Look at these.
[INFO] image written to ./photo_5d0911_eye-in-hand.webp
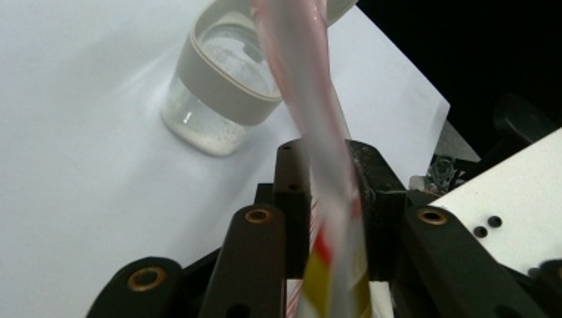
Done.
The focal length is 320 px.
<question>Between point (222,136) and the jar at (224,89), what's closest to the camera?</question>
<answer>The jar at (224,89)</answer>
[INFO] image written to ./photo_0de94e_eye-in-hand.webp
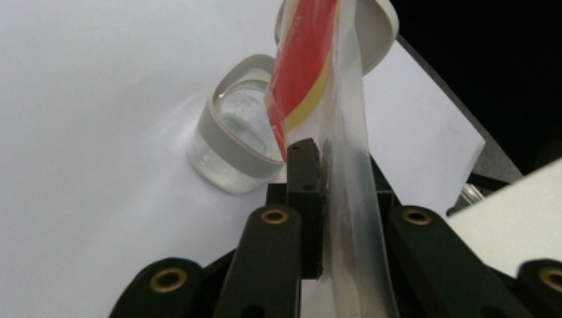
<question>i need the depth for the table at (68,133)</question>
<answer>Roughly 26.4 centimetres</answer>
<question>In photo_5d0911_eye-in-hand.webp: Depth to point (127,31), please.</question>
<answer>Roughly 28.6 centimetres</answer>
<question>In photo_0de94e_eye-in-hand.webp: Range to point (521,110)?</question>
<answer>Roughly 112.5 centimetres</answer>
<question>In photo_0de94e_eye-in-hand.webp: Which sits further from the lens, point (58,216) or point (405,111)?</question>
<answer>Point (405,111)</answer>
